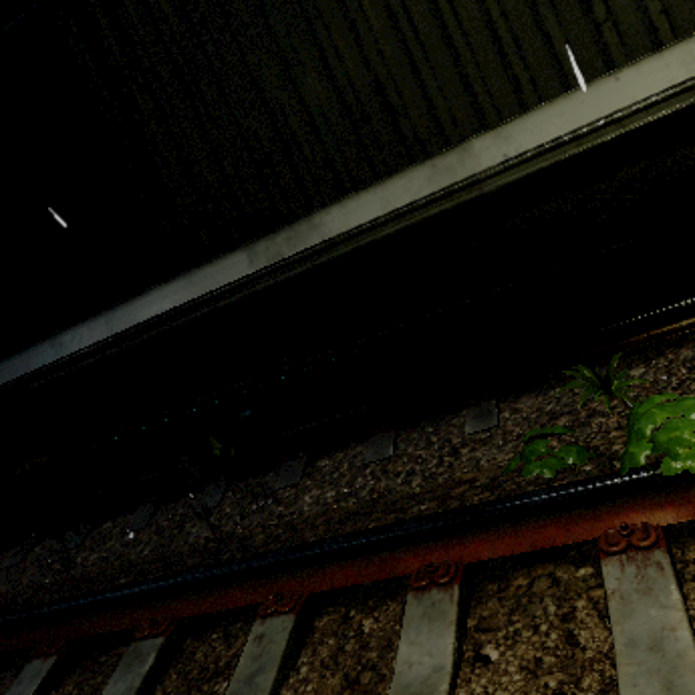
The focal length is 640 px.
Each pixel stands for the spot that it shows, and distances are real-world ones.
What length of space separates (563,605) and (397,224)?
268 cm

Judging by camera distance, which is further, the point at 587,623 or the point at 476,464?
the point at 476,464

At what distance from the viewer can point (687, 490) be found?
2.50 m

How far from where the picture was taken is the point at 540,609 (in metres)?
2.54

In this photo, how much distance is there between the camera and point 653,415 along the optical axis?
239 centimetres

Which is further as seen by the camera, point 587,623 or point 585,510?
point 585,510

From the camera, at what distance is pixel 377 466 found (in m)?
4.64

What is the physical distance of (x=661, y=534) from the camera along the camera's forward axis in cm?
246

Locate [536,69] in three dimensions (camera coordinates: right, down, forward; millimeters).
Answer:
(1245, -1846, 4090)

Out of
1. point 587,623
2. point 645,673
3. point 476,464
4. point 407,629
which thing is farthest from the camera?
point 476,464

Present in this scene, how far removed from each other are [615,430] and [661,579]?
1.57 m

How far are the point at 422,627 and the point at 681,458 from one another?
114 centimetres

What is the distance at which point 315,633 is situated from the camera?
3025 mm

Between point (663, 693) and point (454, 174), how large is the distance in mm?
3164

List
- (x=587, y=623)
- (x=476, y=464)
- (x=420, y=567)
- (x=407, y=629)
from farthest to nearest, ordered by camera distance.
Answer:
(x=476, y=464) > (x=420, y=567) > (x=407, y=629) > (x=587, y=623)

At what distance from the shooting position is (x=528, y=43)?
4.05m

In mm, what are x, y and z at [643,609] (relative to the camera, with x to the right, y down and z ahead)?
(952, 824, 2233)

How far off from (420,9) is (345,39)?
560 millimetres

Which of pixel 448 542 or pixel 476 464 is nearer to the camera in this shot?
pixel 448 542

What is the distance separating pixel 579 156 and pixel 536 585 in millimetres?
2585

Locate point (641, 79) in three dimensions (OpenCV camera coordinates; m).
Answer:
(1.79, -1.65, 3.82)

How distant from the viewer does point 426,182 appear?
4372 millimetres

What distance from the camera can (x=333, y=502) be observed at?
4.50m
